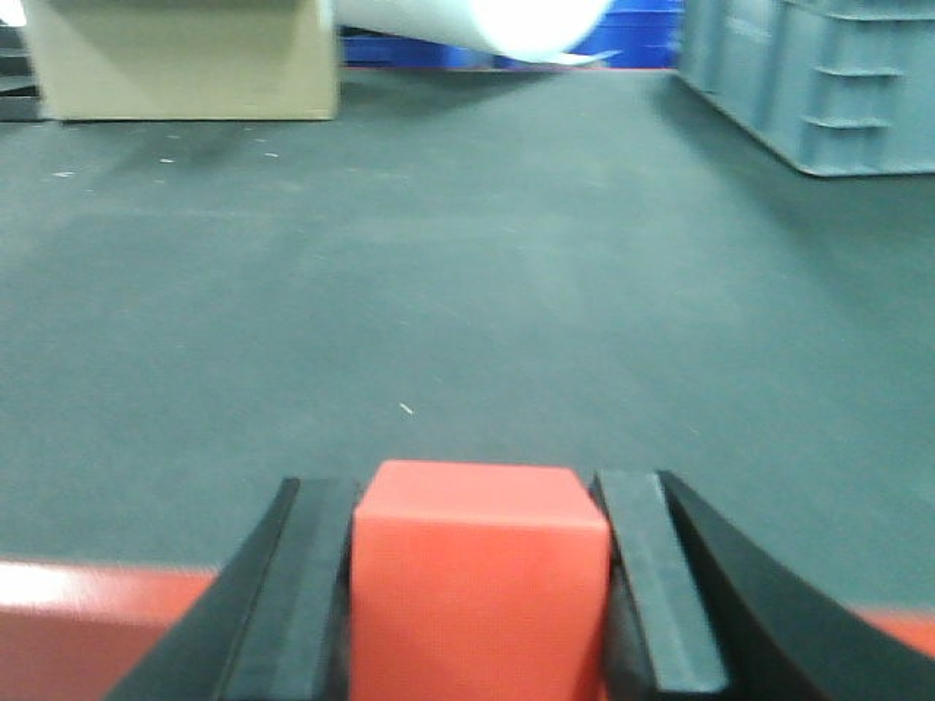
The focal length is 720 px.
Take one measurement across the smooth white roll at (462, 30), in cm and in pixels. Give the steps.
True size ≈ 41.6 cm
Endpoints: (370, 30), (590, 30)
Apparent size = 590 - 370 = 220 px
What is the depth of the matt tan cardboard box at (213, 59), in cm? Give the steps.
True size ≈ 44.1 cm
Endpoints: (32, 59), (336, 59)
Apparent size = 336 - 32 = 304 px
Distance from the camera = focal length × true size / apparent size = 720 × 44.1 / 304 = 104.4 cm
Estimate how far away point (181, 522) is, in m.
0.446
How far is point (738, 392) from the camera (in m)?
0.555
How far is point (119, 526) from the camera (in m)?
0.443
